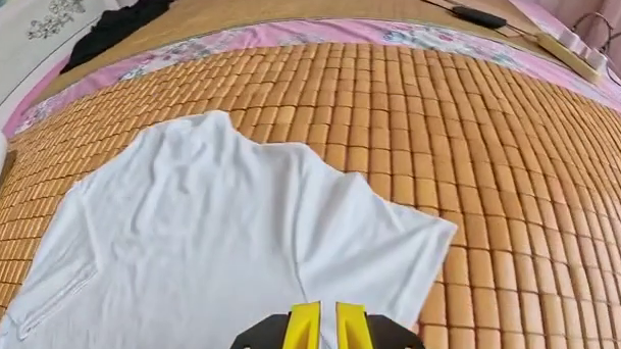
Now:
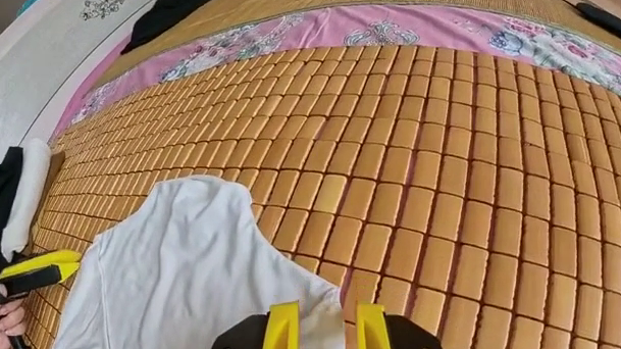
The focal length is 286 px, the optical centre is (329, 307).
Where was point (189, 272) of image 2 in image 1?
[182, 172]
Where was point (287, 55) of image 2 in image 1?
[235, 53]
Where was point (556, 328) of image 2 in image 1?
[442, 158]
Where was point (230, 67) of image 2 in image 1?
[188, 64]
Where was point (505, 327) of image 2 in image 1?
[409, 159]
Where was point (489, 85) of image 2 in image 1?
[380, 60]
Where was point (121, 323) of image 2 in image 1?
[112, 227]
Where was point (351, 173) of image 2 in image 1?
[297, 107]
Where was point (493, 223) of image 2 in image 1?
[389, 119]
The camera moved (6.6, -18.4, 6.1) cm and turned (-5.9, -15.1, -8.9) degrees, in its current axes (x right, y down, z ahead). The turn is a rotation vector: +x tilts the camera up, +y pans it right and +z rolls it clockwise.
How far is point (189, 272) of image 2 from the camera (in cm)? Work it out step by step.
Match in image 1: (182, 172)
Lens distortion: too large to triangulate
Depth by eye ≈ 25.4 cm
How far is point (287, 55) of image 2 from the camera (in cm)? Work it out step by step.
Match in image 1: (235, 53)
Lens distortion: too large to triangulate
Depth by eye ≈ 32.2 cm
